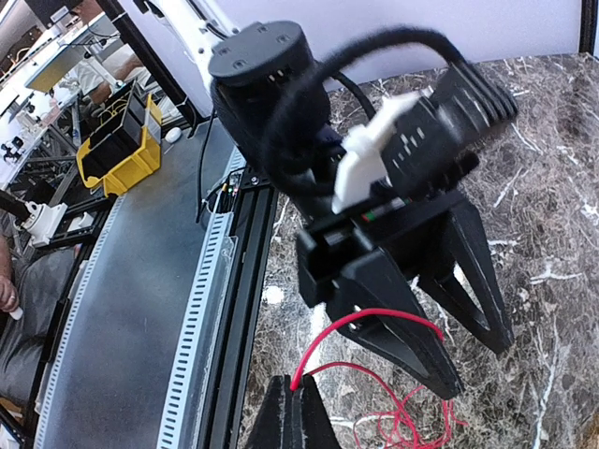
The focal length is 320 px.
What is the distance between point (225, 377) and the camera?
0.38 m

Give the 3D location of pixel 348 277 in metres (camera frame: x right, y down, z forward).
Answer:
(0.025, 0.022, 0.135)

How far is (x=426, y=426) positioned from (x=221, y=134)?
0.69m

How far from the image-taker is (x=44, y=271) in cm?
75.0

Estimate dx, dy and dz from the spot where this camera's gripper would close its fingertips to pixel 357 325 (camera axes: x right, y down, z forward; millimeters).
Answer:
(36, 3, 74)

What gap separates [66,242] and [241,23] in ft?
2.42

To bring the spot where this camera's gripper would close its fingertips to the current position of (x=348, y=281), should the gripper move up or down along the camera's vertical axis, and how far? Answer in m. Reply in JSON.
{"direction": "up", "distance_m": 0.028}

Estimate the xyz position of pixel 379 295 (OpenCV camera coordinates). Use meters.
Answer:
(0.038, 0.030, 0.131)

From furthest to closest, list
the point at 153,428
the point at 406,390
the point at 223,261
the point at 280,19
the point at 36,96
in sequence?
the point at 36,96 > the point at 280,19 > the point at 223,261 > the point at 153,428 > the point at 406,390

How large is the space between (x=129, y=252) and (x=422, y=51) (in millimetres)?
734

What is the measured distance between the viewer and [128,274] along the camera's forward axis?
56.9cm

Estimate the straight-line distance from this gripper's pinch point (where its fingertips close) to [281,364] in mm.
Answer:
289

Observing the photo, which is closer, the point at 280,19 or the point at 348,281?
the point at 348,281

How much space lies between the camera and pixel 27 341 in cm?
64.8

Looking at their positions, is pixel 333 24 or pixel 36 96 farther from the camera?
pixel 36 96

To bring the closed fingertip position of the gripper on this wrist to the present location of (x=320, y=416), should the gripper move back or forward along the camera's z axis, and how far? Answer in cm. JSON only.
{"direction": "back", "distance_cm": 2.5}

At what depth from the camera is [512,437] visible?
211 millimetres

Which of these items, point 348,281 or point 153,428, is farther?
point 153,428

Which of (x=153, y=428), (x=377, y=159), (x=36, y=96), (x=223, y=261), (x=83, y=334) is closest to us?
(x=377, y=159)

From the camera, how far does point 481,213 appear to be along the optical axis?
0.36 metres

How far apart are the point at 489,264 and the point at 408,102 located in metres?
0.10

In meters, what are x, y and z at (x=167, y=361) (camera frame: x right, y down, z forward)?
(-0.181, 0.200, 0.419)

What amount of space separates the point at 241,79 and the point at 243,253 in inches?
14.31

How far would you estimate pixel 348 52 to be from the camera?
3.25 inches

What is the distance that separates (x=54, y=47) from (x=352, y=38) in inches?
162.55

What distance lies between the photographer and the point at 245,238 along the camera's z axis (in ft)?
1.64

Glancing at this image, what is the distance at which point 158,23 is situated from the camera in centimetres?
58.8
